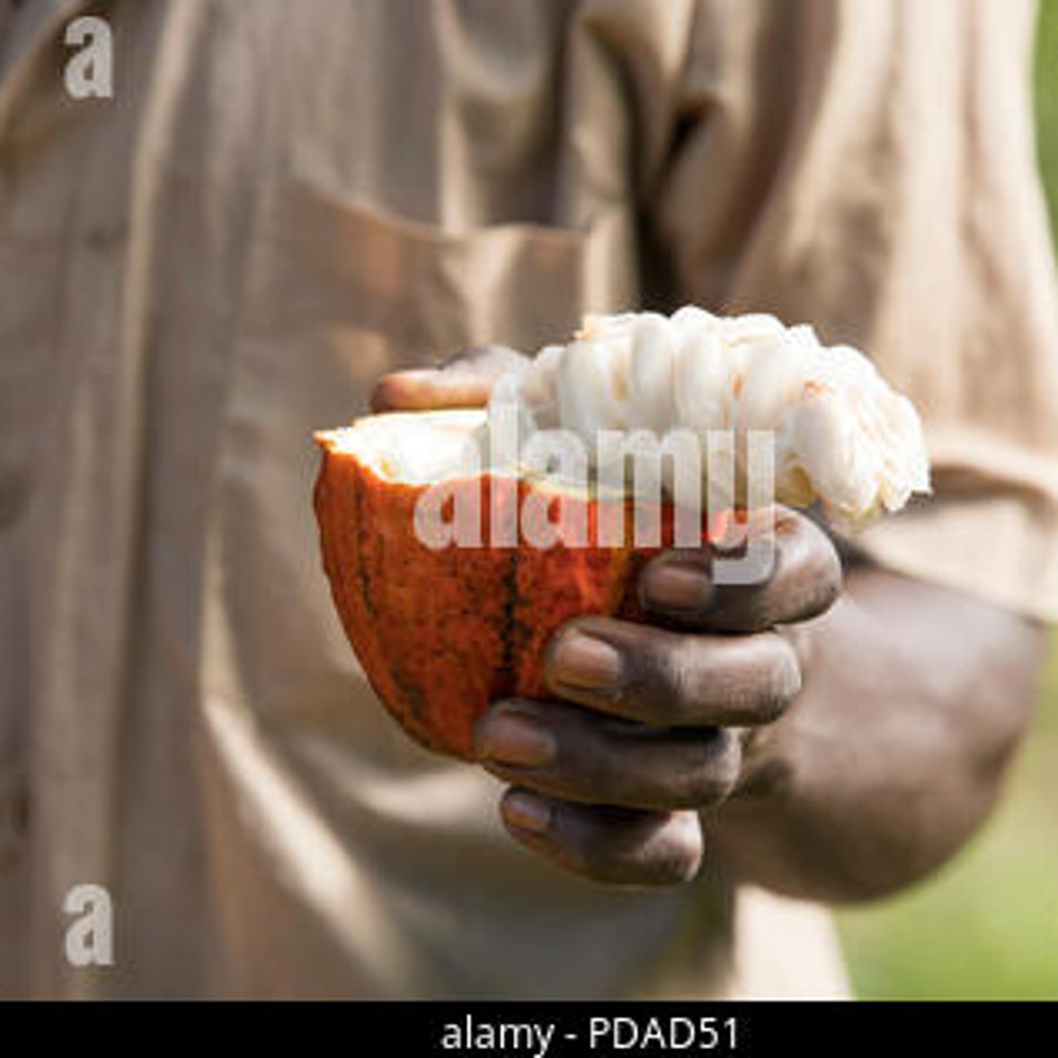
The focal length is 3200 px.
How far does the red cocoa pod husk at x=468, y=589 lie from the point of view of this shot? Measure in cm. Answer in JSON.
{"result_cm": 67.5}
